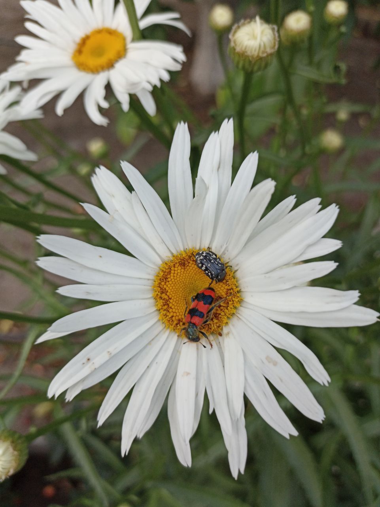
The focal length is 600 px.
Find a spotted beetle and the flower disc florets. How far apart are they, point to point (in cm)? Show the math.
Spotted beetle: pixel (199, 315), depth ≈ 15.0 cm
Flower disc florets: pixel (186, 287), depth ≈ 16.1 cm
Offset across the image ≈ 0.7 cm
Depth offset = 16.1 - 15.0 = 1.1 cm
Distance = √(offset across the image² + depth offset²) = √(0.7² + 1.1²) = 1.3 cm
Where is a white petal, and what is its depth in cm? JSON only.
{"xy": [144, 394], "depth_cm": 14.8}
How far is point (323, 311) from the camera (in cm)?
13.7
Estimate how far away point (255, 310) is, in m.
0.152
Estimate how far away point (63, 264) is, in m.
0.145
